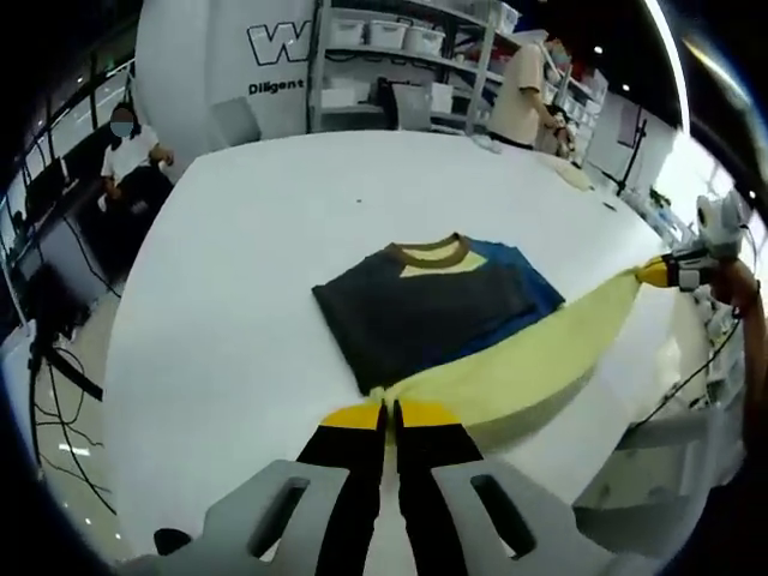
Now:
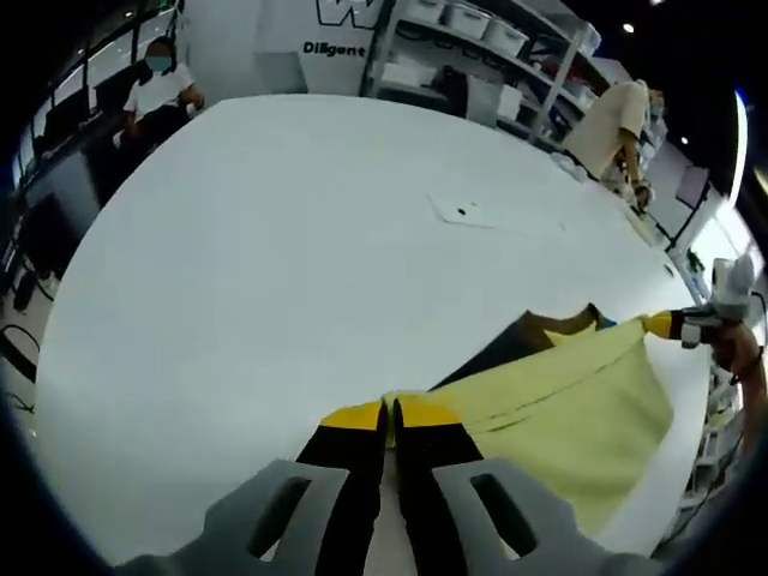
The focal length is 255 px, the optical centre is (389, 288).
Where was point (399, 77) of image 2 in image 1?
[336, 100]
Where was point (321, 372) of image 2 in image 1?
[285, 276]
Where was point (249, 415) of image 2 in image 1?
[255, 296]
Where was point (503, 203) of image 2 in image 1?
[394, 189]
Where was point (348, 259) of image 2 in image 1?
[295, 236]
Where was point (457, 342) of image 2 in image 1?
[347, 257]
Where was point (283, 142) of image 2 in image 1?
[253, 186]
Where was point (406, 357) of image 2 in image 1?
[321, 265]
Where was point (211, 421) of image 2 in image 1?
[239, 303]
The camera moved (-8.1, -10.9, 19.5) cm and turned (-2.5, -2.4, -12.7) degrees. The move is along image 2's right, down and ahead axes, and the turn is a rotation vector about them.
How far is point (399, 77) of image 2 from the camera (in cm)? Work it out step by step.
Same point in image 1: (336, 100)
Lens distortion: too large to triangulate
Depth: about 131.3 cm
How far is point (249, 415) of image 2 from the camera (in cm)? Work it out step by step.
Same point in image 1: (255, 296)
Lens distortion: too large to triangulate
Depth: about 11.1 cm
